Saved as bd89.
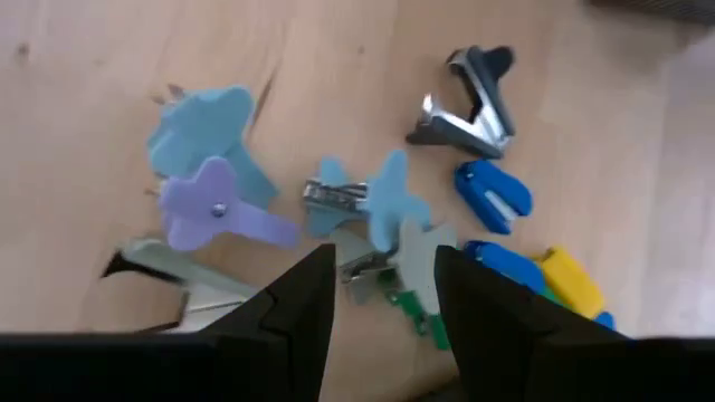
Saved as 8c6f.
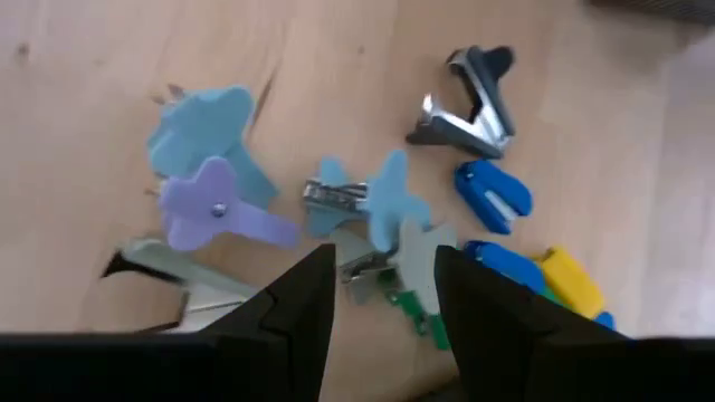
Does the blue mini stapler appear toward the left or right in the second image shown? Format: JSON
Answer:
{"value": "right"}
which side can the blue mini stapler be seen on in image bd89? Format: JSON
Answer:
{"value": "right"}
